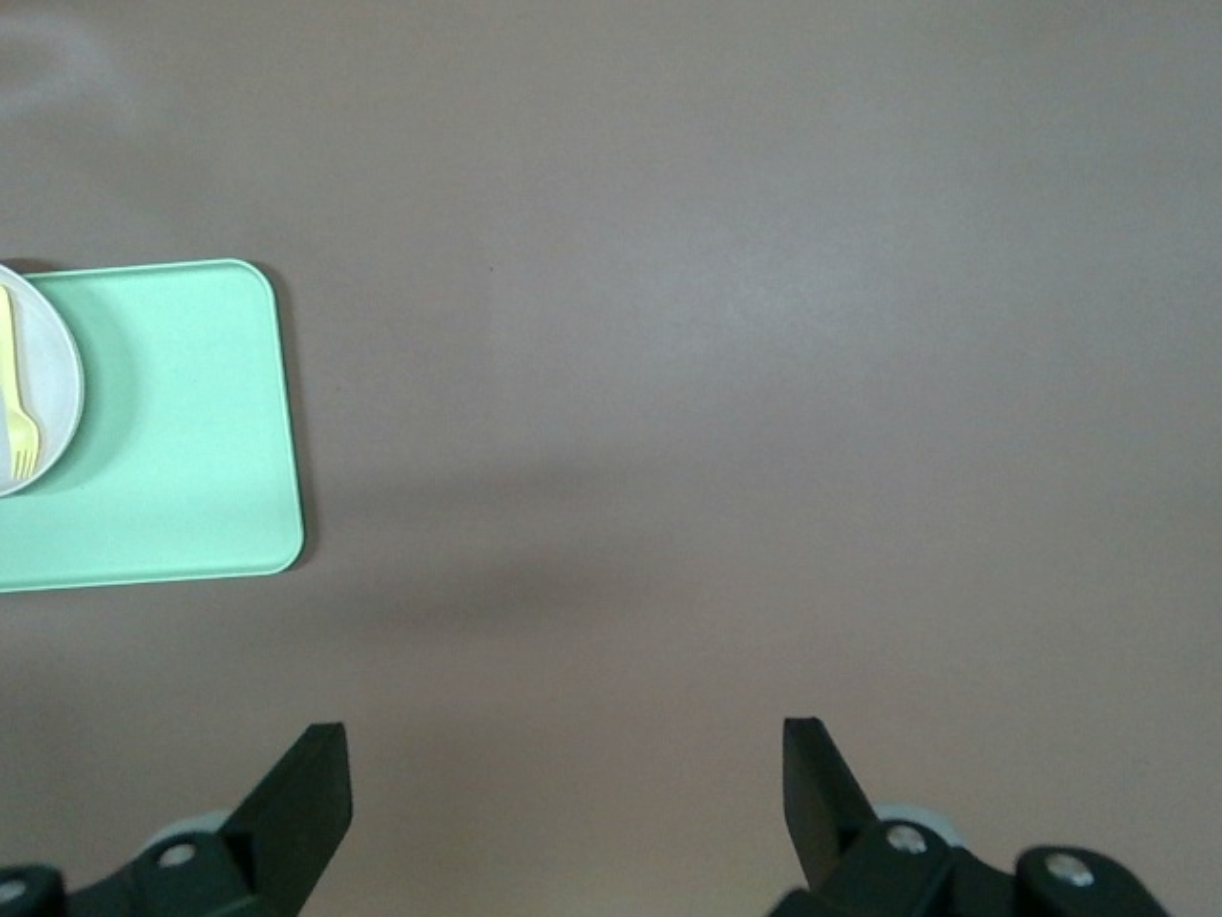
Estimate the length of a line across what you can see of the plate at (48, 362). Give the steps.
Physical span ≈ 5.6 cm
Opposite edges: (18, 381), (83, 381)
Span in the image = 83 − 18 = 65 px
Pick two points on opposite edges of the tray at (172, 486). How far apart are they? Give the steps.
Physical span ≈ 26.5 cm
Opposite edges: (132, 268), (153, 579)
Span in the image = √((153 − 132)² + (579 − 268)²) = 312 px
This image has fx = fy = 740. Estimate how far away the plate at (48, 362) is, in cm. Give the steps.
Distance from the camera = focal length × physical span ÷ span in the image = 740 × 5.6 ÷ 65 = 63.8 cm
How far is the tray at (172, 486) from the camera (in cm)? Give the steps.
Distance from the camera = focal length × physical span ÷ span in the image = 740 × 26.5 ÷ 312 = 62.9 cm
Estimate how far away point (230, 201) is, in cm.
60.4
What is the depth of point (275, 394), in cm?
61.9
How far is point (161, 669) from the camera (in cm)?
65.4
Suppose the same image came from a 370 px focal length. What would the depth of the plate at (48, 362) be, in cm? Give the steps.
Distance from the camera = focal length × physical span ÷ span in the image = 370 × 5.6 ÷ 65 = 31.9 cm
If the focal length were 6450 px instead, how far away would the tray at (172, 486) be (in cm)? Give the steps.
Distance from the camera = focal length × physical span ÷ span in the image = 6450 × 26.5 ÷ 312 = 547.8 cm
